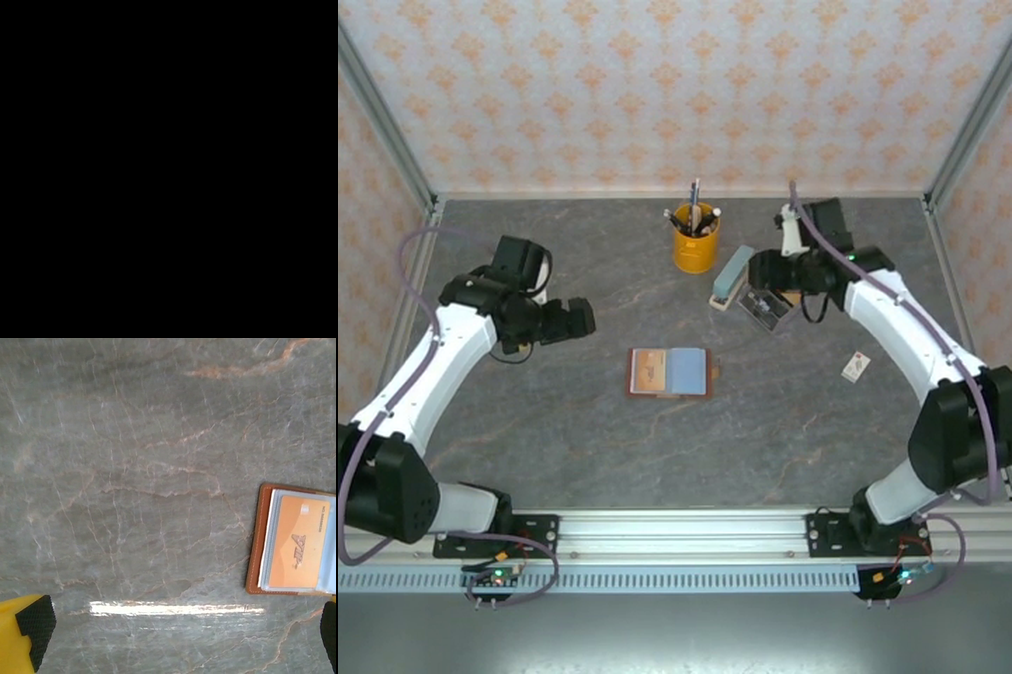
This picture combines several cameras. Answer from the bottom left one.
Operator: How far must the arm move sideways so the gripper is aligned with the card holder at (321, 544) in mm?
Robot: 129 mm to the right.
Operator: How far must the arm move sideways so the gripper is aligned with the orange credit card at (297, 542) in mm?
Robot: 104 mm to the right.
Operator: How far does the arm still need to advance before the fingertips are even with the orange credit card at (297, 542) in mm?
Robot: 151 mm.
